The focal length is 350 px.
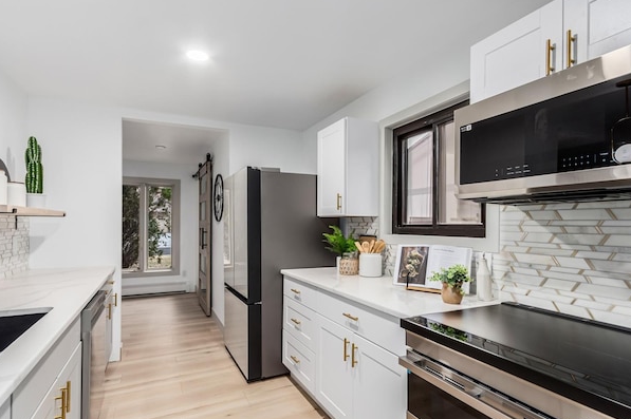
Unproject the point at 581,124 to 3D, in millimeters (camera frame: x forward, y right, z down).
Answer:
(1153, 857, -276)

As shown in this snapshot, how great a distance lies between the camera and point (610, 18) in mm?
1161

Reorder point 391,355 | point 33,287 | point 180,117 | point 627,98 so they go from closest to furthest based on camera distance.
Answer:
point 627,98, point 391,355, point 33,287, point 180,117

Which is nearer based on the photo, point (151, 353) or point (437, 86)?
point (437, 86)

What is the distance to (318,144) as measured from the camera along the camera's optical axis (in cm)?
308

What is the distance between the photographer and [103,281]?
2.41 metres

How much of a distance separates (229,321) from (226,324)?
16cm

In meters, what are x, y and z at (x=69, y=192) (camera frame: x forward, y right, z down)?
(3.13, -2.23, -0.15)

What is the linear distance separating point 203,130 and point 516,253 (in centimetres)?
333

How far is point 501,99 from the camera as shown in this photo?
1.42 meters

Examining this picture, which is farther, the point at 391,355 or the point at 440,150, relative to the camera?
the point at 440,150

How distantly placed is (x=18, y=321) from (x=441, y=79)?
2646mm

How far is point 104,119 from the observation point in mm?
3280

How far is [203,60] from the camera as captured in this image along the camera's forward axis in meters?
2.37

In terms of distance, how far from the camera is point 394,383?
1.60m

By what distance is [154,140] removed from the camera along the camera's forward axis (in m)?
4.61

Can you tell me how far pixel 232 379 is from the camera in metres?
2.91

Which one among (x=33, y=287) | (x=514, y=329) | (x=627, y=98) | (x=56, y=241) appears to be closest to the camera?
(x=627, y=98)

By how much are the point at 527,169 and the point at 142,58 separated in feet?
7.72

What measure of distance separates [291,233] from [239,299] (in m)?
0.74

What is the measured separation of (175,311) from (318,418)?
3.49 meters

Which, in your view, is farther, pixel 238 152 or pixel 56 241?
pixel 238 152

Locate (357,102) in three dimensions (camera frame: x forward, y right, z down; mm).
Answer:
(3179, 379, -962)
